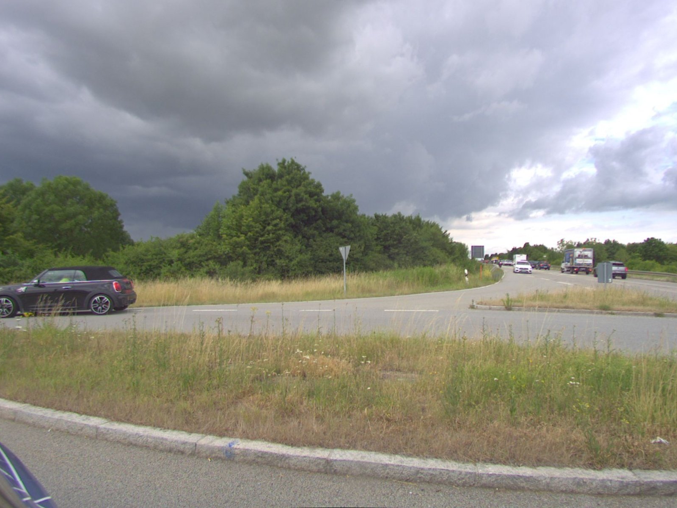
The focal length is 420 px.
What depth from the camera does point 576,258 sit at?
5112 centimetres

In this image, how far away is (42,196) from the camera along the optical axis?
31493 mm

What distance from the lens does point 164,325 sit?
982 centimetres

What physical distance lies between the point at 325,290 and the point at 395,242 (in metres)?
20.9

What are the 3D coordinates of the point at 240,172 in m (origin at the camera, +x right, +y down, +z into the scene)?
(-8.34, -6.79, 36.06)

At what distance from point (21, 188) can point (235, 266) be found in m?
22.2

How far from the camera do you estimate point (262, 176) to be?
113 feet

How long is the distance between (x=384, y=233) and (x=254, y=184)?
12926mm

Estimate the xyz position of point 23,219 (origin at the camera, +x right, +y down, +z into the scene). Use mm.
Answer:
(-21868, -2335, 29474)

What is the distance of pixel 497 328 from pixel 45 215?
31.5 meters

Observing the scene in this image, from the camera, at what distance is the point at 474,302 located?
14946 millimetres

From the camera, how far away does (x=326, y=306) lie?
14381mm

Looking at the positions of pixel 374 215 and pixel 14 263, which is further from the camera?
pixel 374 215

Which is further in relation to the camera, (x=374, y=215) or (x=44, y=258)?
(x=374, y=215)

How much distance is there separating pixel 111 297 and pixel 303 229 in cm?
2136

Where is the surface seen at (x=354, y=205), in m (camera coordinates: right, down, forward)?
(1.35, -3.86, 34.83)

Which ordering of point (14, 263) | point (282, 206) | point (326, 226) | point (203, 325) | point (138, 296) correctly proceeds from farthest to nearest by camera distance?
point (326, 226), point (282, 206), point (14, 263), point (138, 296), point (203, 325)

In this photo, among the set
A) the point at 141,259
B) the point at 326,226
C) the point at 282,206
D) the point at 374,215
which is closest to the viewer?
the point at 141,259

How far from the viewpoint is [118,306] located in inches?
485

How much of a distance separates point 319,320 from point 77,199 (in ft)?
92.7

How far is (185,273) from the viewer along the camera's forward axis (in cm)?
2735

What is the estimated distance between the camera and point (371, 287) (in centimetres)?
2135

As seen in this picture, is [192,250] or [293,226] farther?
[293,226]
